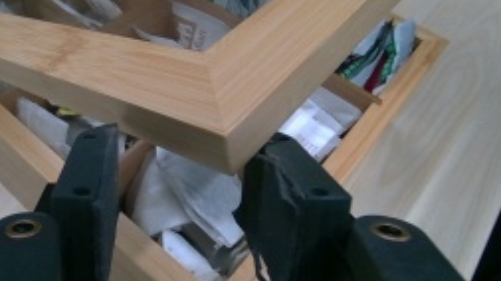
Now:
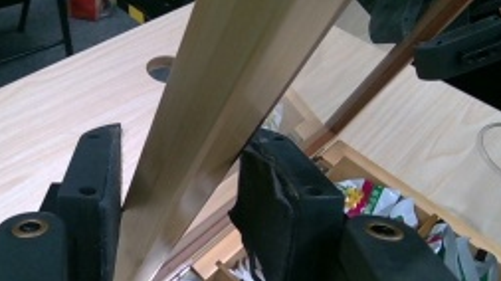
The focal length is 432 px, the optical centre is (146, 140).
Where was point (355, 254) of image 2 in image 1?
on the gripper
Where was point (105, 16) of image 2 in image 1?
out of view
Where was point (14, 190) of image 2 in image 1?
out of view
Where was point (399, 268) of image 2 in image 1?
on the gripper
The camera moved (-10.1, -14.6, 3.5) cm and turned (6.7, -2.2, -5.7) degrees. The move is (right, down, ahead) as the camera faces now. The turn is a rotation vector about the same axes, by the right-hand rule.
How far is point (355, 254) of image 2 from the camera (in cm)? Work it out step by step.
In image 1: it moves with the camera, so can't triangulate
Depth by eye: about 6.6 cm
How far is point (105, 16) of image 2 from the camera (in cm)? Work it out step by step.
In image 1: out of view, so can't triangulate
Depth by eye: about 167.4 cm
